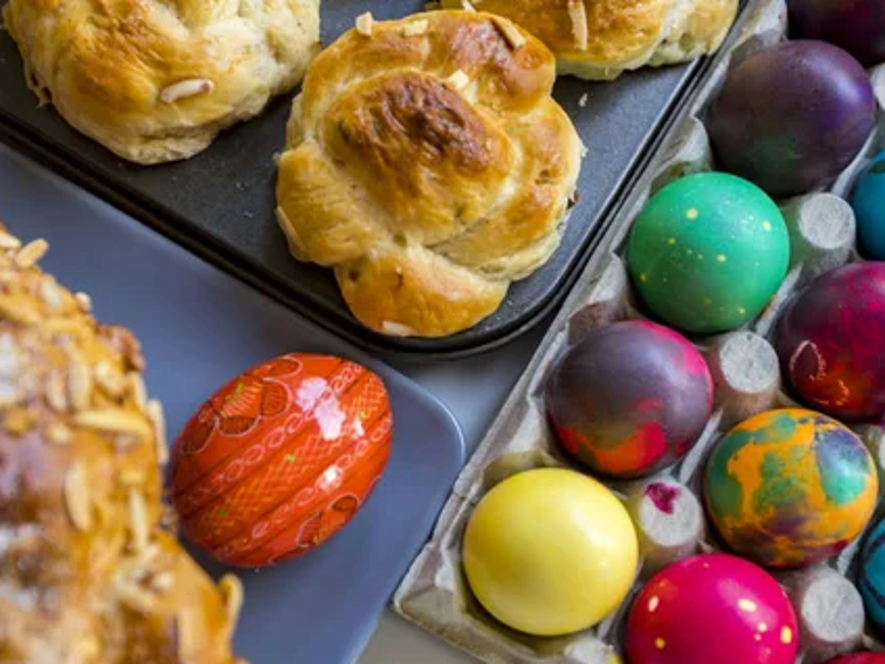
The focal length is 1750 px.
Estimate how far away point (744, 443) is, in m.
0.459
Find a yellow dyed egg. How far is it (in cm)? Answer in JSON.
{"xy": [549, 552], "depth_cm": 43.8}
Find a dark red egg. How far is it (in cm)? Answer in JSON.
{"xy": [865, 341], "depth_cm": 46.4}
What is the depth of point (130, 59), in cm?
46.8
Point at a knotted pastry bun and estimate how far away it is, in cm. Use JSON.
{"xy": [428, 166], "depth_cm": 46.1}
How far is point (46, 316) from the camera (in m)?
0.375
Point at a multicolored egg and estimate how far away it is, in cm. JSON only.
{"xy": [280, 458], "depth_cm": 42.8}
